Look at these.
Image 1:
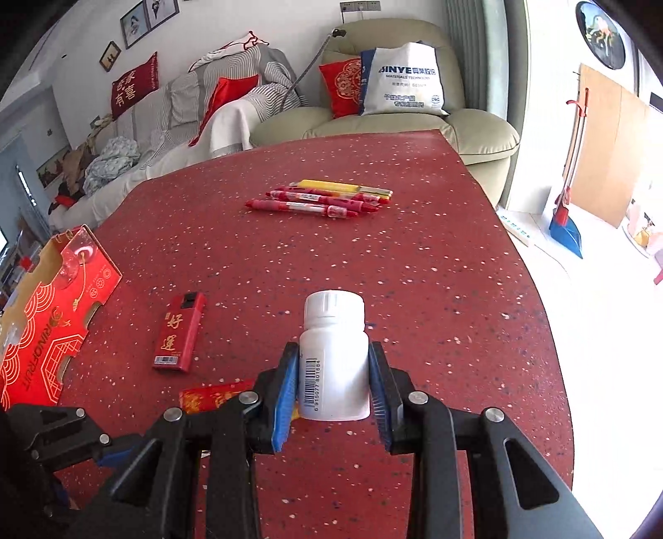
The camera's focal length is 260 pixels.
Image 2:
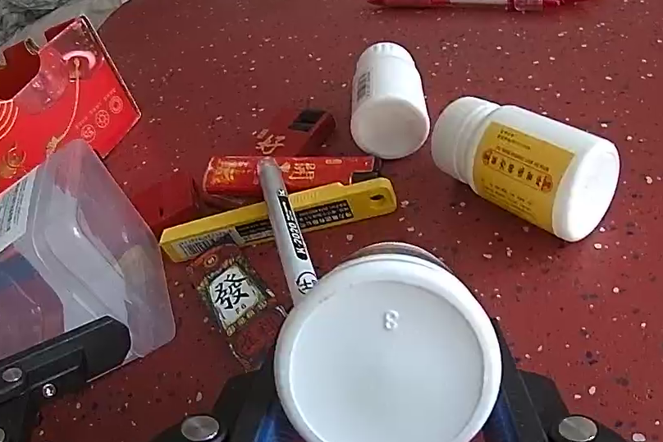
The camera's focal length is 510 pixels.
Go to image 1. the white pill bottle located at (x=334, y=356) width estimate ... 0.028m.
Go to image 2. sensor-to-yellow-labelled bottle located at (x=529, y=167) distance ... 0.153m.
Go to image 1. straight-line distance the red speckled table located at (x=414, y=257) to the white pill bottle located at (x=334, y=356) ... 0.125m.
